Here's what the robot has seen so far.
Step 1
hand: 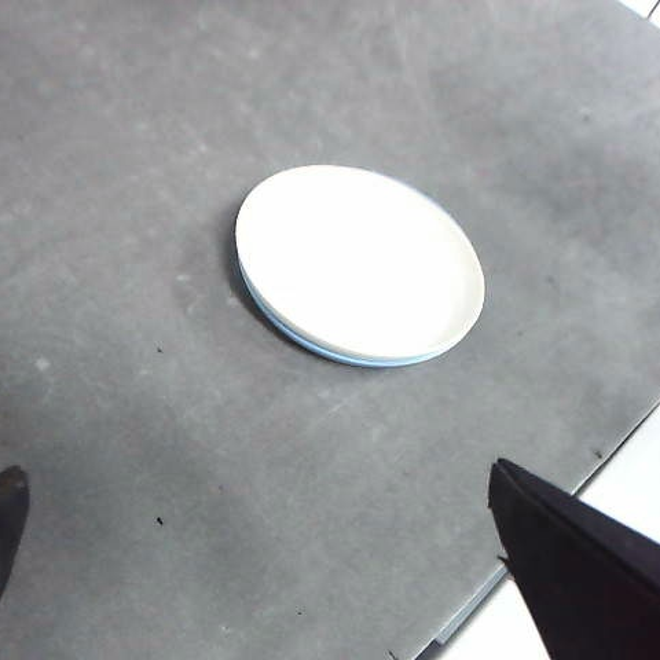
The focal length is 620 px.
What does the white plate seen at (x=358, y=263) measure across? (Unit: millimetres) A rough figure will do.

About 200 mm

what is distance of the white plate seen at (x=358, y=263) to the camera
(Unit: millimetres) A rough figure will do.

About 518 mm

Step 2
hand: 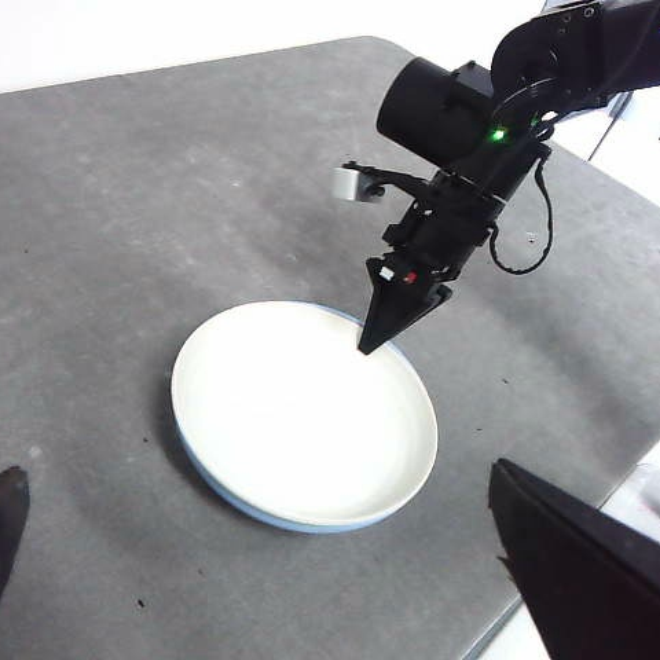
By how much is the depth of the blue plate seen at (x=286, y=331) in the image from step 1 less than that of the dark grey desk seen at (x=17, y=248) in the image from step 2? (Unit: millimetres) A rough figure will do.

139 mm

